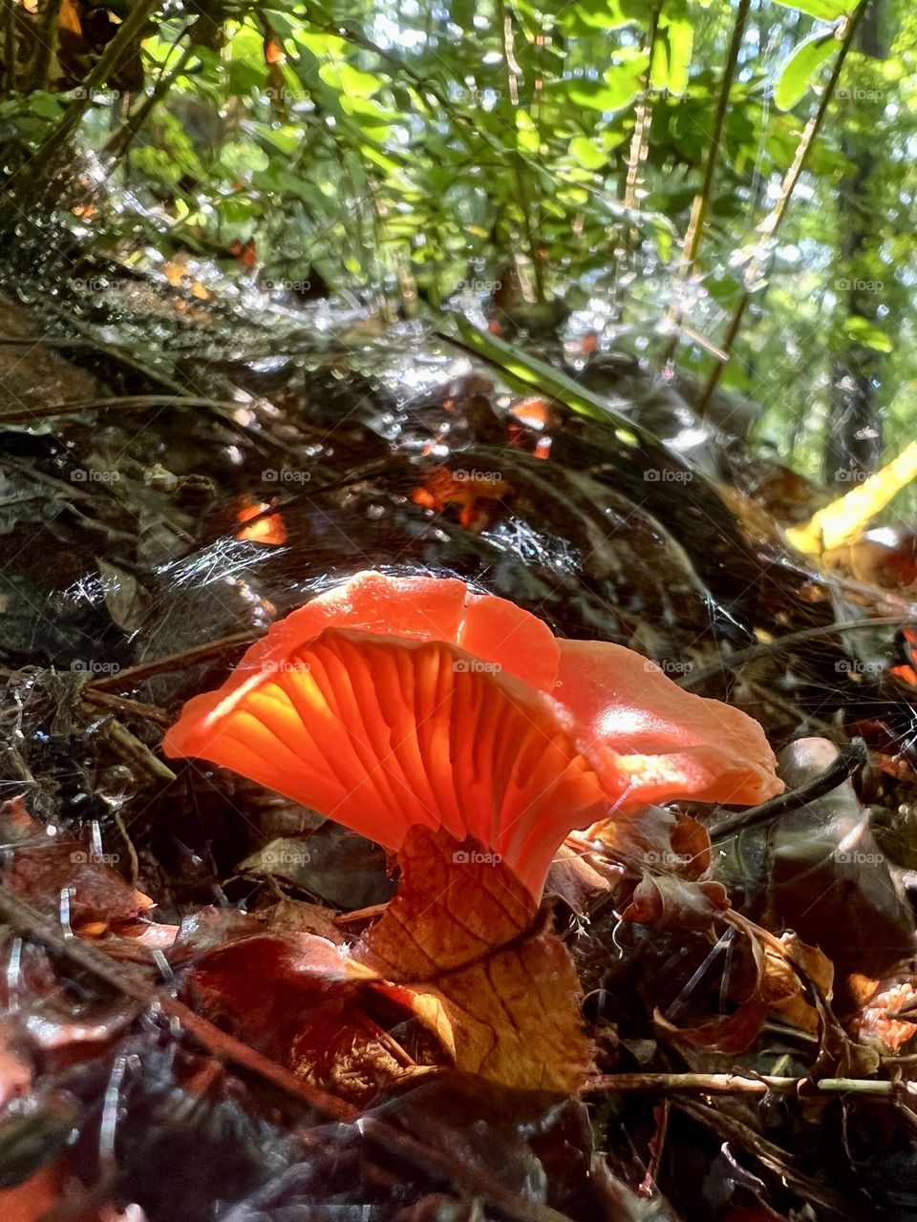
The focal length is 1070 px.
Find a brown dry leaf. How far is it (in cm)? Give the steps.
Position in the image: (480, 967)
Edges: (402, 847), (566, 1091)
Size in the image = sqrt((566 - 402)**2 + (1091 - 847)**2) = 294 px
Physical size ~ 2.0 cm
Distance from the camera = focal length * physical size / size in the image = 1070 * 2.0 / 294 = 7.3 cm
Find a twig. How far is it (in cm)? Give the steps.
Position in the image: (732, 1083)
Edges: (587, 1083), (893, 1085)
Size in the image = sqrt((893 - 587)**2 + (1085 - 1083)**2) = 306 px
Physical size ~ 2.1 cm
Distance from the camera = focal length * physical size / size in the image = 1070 * 2.1 / 306 = 7.3 cm
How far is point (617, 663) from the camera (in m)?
0.080
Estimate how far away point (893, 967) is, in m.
0.088
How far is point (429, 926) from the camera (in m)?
0.072
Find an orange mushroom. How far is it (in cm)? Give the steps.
Position in the image: (467, 724)
Edges: (193, 699), (771, 758)
Size in the image = sqrt((771 - 193)**2 + (758 - 699)**2) = 581 px
Physical size ~ 3.9 cm
Distance from the camera = focal length * physical size / size in the image = 1070 * 3.9 / 581 = 7.2 cm
